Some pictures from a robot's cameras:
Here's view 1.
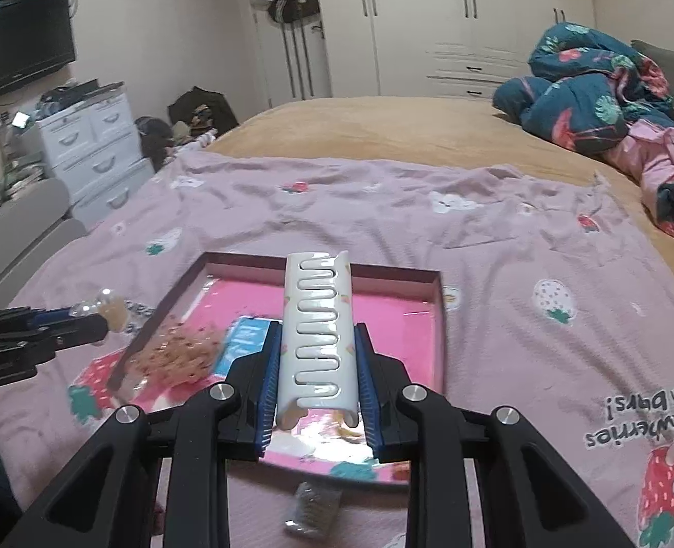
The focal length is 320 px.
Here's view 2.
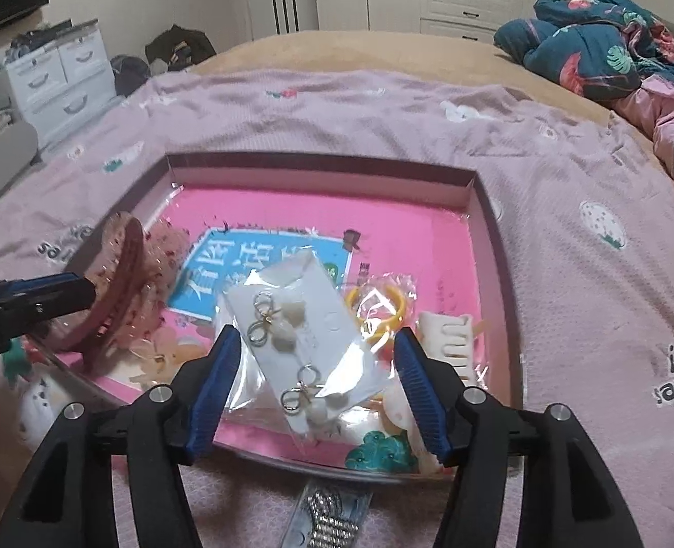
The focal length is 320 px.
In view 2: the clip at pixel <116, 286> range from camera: 17 cm
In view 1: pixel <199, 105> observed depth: 189 cm
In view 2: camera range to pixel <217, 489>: 12 cm
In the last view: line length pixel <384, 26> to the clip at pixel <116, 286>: 257 cm
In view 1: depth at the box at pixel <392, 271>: 35 cm
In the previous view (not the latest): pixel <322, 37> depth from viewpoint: 241 cm
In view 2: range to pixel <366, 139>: 32 cm
